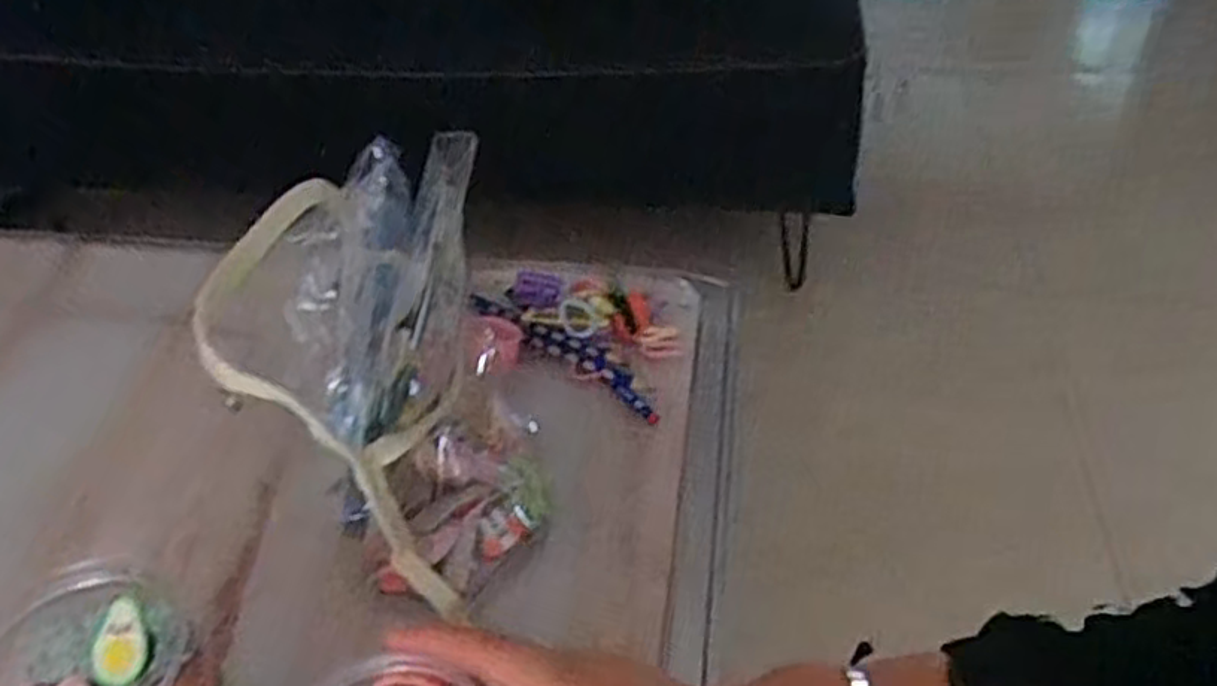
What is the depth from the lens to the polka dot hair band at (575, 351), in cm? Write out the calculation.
Opposite edges: (469, 300), (659, 416)
Physical size across the view ≈ 13.9 cm
Size in pixels = √((659 − 469)² + (416 − 300)²) = 223 px
Focal length ≈ 920 px
Depth = focal length × physical size ÷ size in pixels = 920 × 13.9 ÷ 223 = 57.3 cm
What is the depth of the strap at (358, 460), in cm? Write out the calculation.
Opposite edges: (192, 322), (466, 610)
Physical size across the view ≈ 16.8 cm
Size in pixels = √((466 − 192)² + (610 − 322)²) = 398 px
Depth = focal length × physical size ÷ size in pixels = 920 × 16.8 ÷ 398 = 38.8 cm
